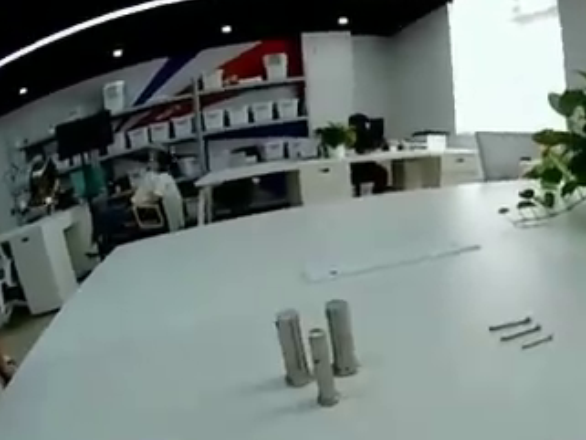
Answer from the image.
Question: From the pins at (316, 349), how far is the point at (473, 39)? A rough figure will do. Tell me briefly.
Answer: The real-world distance between the pins at (316, 349) and the point at (473, 39) is approximately 435cm.

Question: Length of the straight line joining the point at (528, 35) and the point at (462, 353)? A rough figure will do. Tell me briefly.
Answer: The actual distance between the point at (528, 35) and the point at (462, 353) is close to 361cm.

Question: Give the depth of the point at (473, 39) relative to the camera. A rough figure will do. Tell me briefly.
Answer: The point at (473, 39) appears at a camera distance of 358cm.

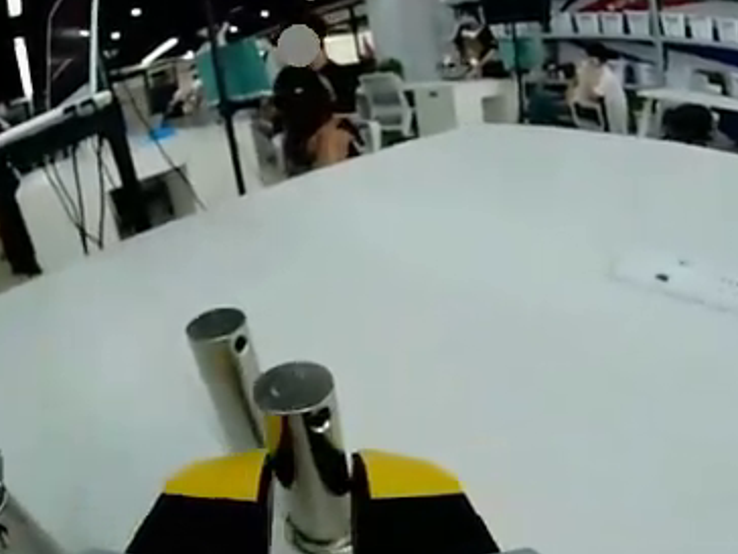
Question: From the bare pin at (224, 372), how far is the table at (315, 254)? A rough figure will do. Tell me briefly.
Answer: The real-world distance between the bare pin at (224, 372) and the table at (315, 254) is approximately 21cm.

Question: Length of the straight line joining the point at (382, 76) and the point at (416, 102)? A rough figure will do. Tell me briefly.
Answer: The actual distance between the point at (382, 76) and the point at (416, 102) is close to 45cm.

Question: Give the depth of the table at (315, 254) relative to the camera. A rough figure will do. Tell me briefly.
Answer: The table at (315, 254) appears at a camera distance of 33cm.

